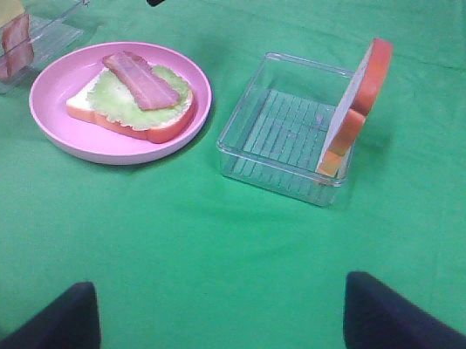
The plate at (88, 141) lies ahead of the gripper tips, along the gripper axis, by 37.9cm.
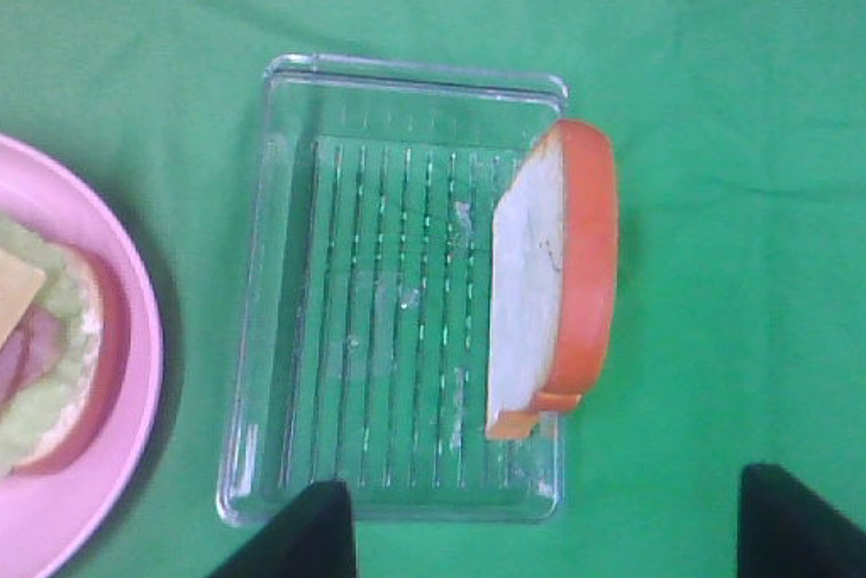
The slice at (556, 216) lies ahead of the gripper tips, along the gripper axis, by 17.8cm.
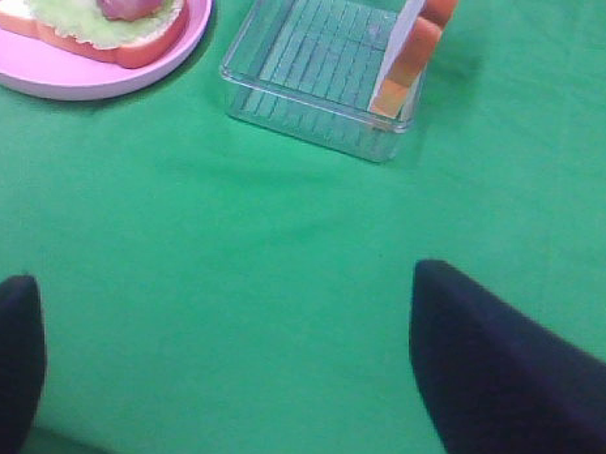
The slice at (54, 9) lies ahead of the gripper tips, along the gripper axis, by 40.0cm.
